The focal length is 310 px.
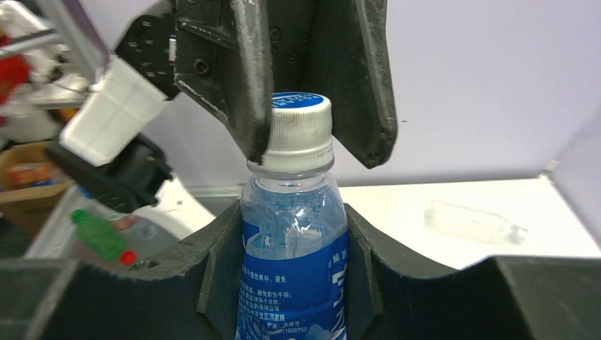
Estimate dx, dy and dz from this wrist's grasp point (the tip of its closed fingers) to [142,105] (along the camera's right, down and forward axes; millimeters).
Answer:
(-145, -78, 140)

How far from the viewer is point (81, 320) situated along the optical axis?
0.039 m

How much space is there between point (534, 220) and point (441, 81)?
0.428 meters

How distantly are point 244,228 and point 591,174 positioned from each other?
0.888m

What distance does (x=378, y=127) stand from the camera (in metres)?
0.081

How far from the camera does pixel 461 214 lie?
0.754m

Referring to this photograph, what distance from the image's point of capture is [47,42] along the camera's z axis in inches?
27.50

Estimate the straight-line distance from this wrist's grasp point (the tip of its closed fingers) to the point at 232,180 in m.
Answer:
0.703

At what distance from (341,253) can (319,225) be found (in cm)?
1.5

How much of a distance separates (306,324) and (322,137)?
2.44 inches

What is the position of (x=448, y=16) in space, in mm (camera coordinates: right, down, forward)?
(257, -261, 520)

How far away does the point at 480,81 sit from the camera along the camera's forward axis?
61.2 cm

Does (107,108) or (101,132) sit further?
(101,132)

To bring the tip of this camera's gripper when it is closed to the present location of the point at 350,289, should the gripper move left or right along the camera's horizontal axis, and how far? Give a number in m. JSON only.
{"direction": "right", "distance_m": 0.022}

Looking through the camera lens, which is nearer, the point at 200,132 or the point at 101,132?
the point at 101,132

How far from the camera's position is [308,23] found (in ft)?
0.455

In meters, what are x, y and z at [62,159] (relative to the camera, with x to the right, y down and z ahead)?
(-0.277, -0.012, 0.357)

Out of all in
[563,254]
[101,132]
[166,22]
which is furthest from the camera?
[563,254]

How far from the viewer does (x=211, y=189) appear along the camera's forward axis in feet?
2.802

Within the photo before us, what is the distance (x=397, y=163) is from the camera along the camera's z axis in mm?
783

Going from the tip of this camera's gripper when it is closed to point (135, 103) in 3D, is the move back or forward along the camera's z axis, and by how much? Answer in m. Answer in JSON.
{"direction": "forward", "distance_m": 0.138}

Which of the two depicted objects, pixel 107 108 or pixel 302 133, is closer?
pixel 302 133

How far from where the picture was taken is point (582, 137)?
70.1 cm

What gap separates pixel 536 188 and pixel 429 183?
272 millimetres

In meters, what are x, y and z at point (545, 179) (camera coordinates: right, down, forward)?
(0.661, 0.027, 0.812)

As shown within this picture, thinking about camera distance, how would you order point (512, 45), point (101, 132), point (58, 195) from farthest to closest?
1. point (58, 195)
2. point (512, 45)
3. point (101, 132)

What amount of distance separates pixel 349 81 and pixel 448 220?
0.753 metres
